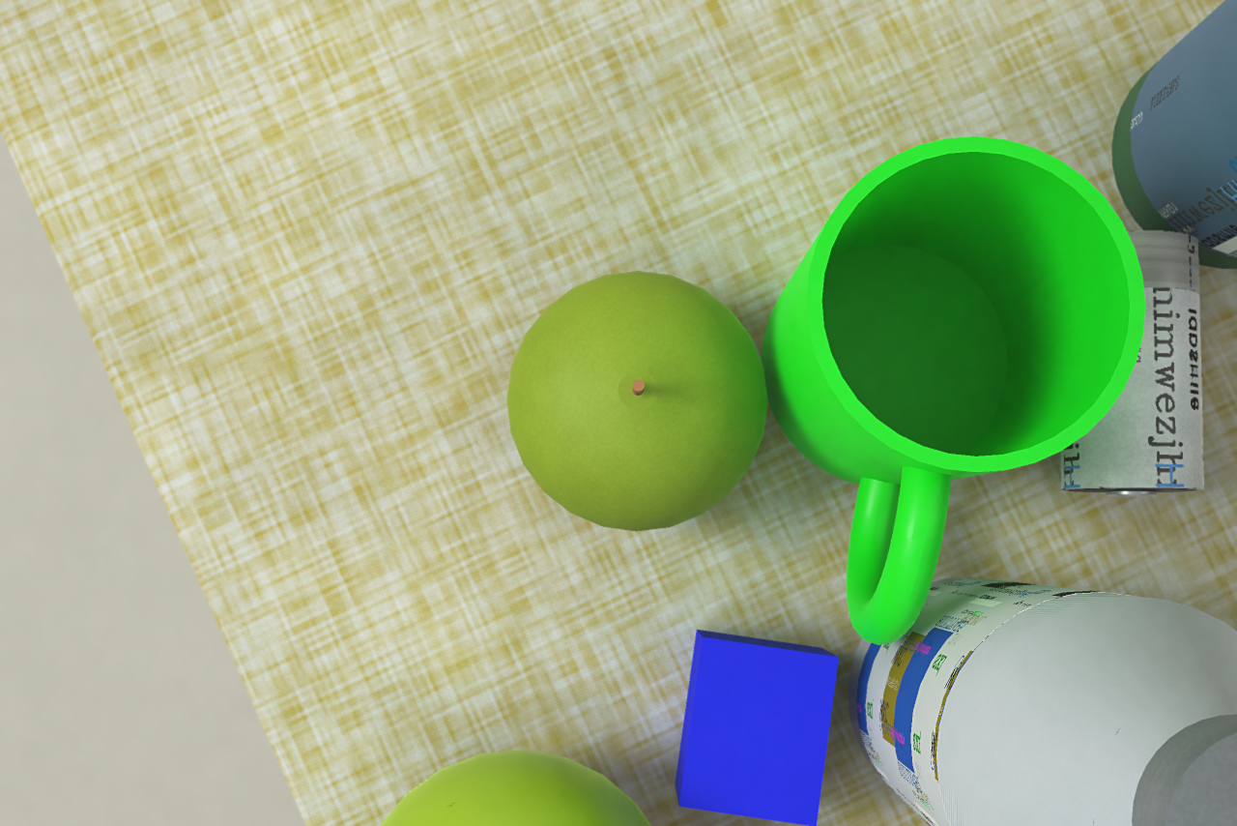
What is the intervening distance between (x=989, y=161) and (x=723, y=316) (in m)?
0.074

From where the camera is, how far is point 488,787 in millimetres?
330

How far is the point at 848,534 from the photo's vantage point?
1.267 ft

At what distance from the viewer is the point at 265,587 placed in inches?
15.19

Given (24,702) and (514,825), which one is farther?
(24,702)

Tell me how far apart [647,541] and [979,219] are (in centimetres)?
11.5

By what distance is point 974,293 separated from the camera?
1.269 feet

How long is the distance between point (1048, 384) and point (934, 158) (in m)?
0.072

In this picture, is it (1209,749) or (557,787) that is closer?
(1209,749)

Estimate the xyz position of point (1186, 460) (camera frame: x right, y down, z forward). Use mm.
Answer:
(133, 11, 356)

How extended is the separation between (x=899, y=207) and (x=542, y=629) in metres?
0.137

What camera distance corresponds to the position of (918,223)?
0.361 meters

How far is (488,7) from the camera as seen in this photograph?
0.398 metres

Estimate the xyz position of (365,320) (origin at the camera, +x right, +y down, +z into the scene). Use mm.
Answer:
(-65, -24, 391)

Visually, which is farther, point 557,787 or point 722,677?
point 722,677

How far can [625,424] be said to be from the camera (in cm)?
33.3

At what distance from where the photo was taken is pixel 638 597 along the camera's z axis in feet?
1.263

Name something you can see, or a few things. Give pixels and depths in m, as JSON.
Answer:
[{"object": "mug", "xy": [948, 344], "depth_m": 0.386}]
